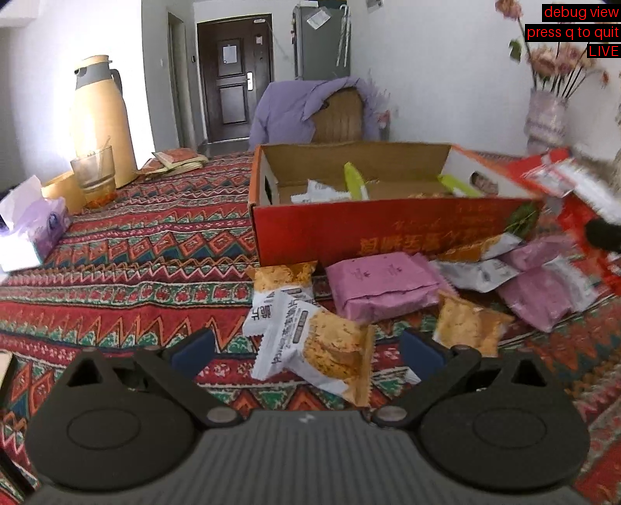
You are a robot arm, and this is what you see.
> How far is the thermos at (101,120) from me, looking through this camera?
43.5 cm
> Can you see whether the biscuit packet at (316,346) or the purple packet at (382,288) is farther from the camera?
the purple packet
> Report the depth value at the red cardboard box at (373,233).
24.6 cm
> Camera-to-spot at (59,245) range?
33.0 cm
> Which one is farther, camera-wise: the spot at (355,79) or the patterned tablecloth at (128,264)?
the spot at (355,79)
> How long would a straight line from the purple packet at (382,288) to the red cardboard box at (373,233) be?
5.4 cm
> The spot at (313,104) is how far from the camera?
110.0 cm
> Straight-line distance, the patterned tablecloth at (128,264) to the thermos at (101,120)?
39.6 cm
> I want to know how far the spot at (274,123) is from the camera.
113.1 cm
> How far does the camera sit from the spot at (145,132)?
222.5 cm
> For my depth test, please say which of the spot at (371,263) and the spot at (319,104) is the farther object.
the spot at (319,104)
